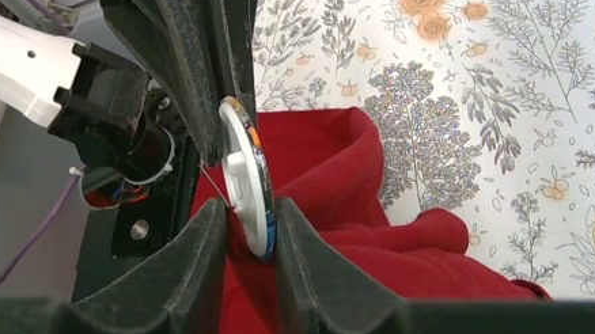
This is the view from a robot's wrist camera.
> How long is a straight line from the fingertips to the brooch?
21 mm
